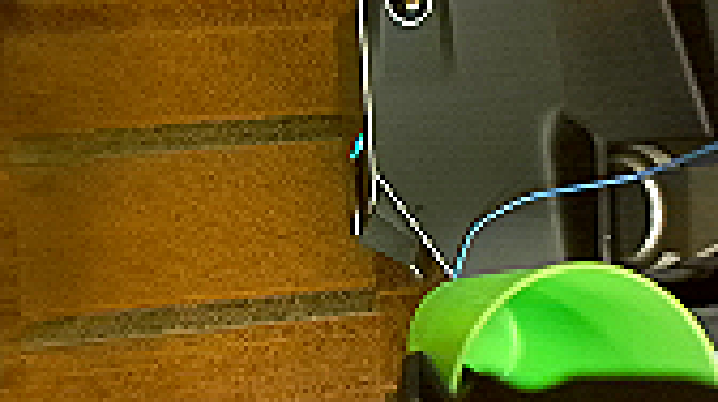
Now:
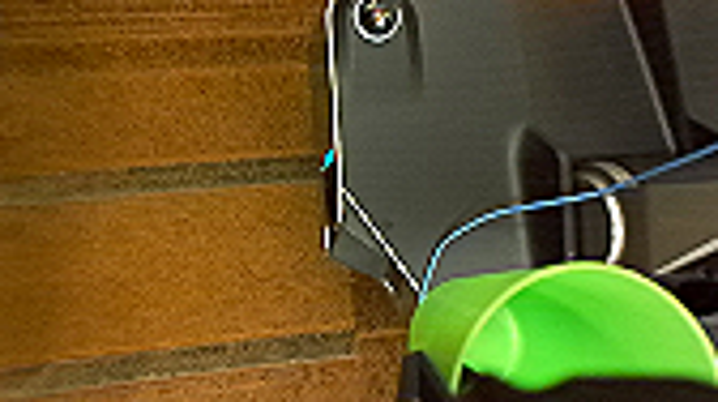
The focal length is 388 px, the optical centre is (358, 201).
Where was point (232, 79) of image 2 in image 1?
[254, 36]
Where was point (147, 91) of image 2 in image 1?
[172, 49]
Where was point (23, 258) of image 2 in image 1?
[55, 213]
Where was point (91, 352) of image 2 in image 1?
[122, 305]
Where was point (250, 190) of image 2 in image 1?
[273, 148]
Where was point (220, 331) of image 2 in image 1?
[244, 286]
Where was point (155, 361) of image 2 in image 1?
[182, 314]
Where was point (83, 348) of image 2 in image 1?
[114, 300]
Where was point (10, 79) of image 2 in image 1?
[40, 37]
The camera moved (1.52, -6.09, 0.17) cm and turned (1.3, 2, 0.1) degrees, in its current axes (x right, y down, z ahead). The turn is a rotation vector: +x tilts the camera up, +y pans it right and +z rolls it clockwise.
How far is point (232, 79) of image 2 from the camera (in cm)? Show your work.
Same point in image 1: (254, 36)
Lens distortion: small
Without the rotation = (254, 36) rotated by (-1.3, -2, -0.1) degrees = (240, 45)
Disparity in y = 45 − 79 = -34 px
Pixels from centre = 45 − 201 = -156 px
Depth = (focal length × move down − pixels from centre × move ahead) ÷ disparity = (388 × (-6.09) − (-156) × 0.17) ÷ (-34) = (-2362.92 − (-26.52)) ÷ (-34) = -2336.4 ÷ (-34) = 68.7 cm
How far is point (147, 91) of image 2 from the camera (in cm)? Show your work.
Same point in image 1: (172, 49)
Lens distortion: small
Without the rotation = (172, 49) rotated by (-1.3, -2, -0.1) degrees = (156, 57)
Disparity in y = 57 − 91 = -34 px
Pixels from centre = 57 − 201 = -144 px
Depth = (focal length × move down − pixels from centre × move ahead) ÷ disparity = (388 × (-6.09) − (-144) × 0.17) ÷ (-34) = (-2362.92 − (-24.48)) ÷ (-34) = -2338.44 ÷ (-34) = 68.8 cm
